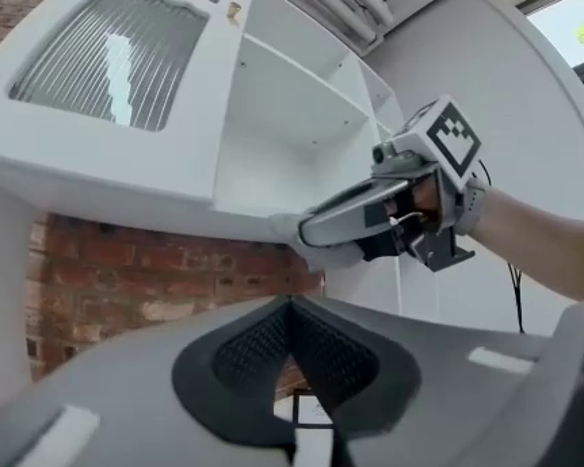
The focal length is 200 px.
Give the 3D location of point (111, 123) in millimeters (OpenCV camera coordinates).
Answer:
(-166, -92, 132)

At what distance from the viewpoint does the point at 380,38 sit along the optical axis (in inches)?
35.74

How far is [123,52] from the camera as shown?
13.5 centimetres

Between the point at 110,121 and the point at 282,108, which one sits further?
the point at 282,108

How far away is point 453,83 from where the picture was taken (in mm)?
766

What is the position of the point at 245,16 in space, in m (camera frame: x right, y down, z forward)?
(-0.085, -0.380, 0.236)

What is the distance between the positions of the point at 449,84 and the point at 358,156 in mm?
969

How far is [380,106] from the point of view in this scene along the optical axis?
765 mm

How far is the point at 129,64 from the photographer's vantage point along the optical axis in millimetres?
141

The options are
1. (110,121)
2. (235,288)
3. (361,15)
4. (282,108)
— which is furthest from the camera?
(361,15)

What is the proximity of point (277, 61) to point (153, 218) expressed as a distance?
1.190 feet

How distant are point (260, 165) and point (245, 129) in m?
0.114

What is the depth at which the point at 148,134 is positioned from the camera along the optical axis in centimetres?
15.3

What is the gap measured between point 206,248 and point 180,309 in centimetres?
15.7

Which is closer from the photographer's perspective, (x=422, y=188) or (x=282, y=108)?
(x=422, y=188)

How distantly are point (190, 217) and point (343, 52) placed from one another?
751mm

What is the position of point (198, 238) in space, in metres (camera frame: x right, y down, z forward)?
(-0.228, 0.018, 0.480)

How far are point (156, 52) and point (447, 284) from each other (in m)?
1.221

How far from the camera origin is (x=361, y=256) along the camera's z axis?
0.730 ft

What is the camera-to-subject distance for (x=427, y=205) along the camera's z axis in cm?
16.1

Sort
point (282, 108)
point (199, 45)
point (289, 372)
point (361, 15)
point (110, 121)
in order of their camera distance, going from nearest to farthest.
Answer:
point (110, 121), point (199, 45), point (282, 108), point (289, 372), point (361, 15)

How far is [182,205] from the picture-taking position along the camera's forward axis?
0.627ft

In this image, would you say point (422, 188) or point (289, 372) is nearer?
point (422, 188)
